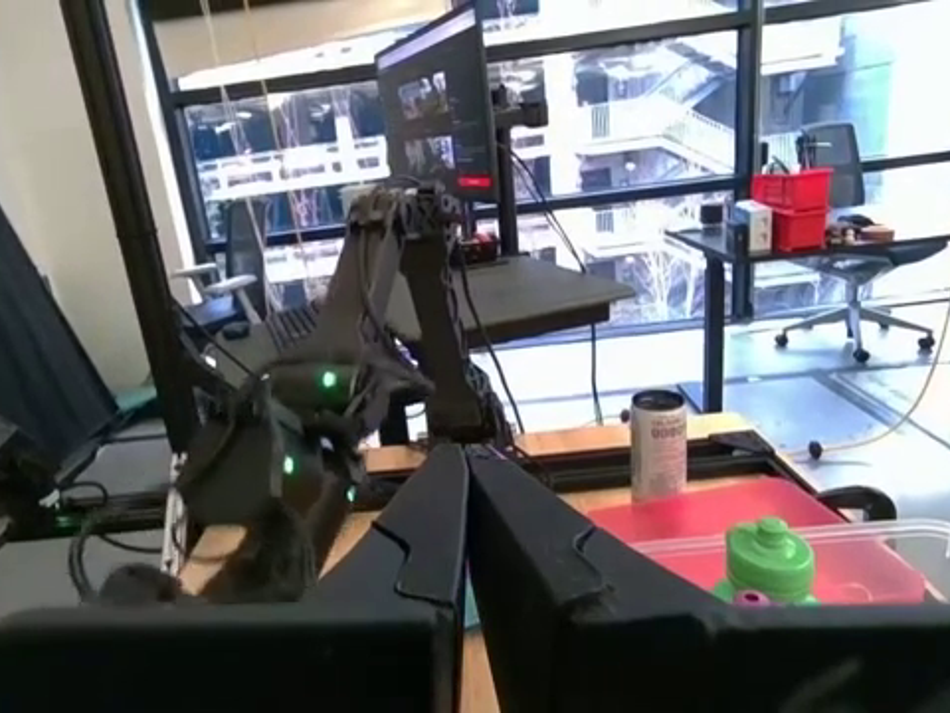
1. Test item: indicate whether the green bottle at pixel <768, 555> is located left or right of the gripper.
That's right.
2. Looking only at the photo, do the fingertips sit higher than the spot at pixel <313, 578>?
Yes.
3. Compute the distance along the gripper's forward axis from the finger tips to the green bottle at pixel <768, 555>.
Estimated 22.0 centimeters.
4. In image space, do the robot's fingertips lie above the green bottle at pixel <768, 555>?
Yes.
